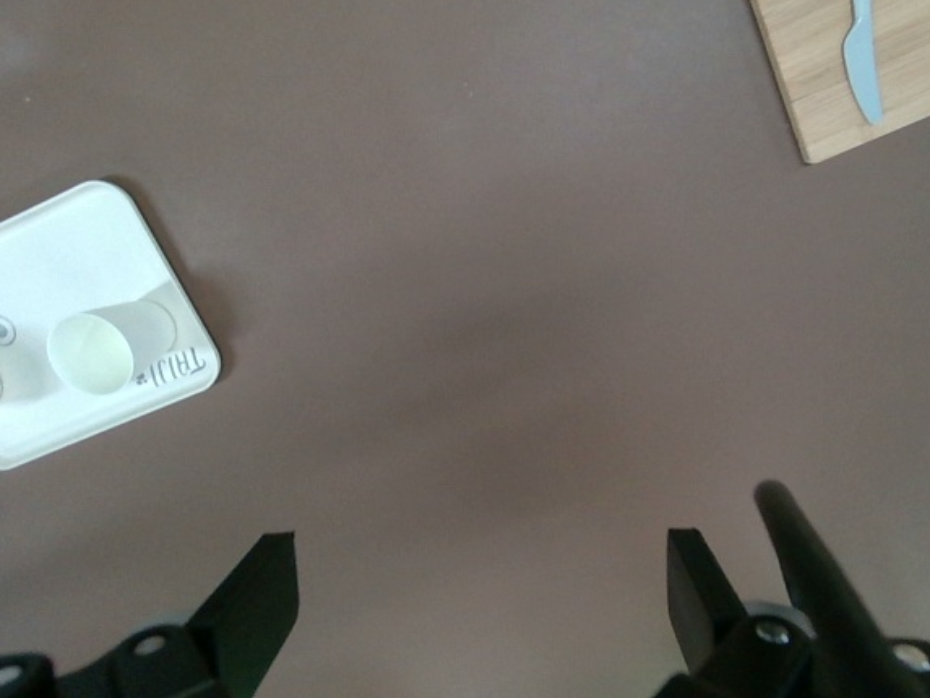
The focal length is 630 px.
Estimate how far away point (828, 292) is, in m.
0.57
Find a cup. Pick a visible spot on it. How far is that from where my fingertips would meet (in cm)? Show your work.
Where the fingertips would meet: pixel (481, 539), depth ≈ 16.4 cm
Cup: pixel (99, 348), depth ≈ 54.7 cm
Forward = object depth - fingertip depth = 54.7 - 16.4 = 38.3 cm
Right of the fingertips ≈ -36.1 cm
Down from the fingertips ≈ -2.7 cm
Straight-line distance = √(forward² + right² + down²) = √(38.3² + (-36.1)² + (-2.7)²) = 52.7 cm
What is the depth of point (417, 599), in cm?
68.9
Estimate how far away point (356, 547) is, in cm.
67.6
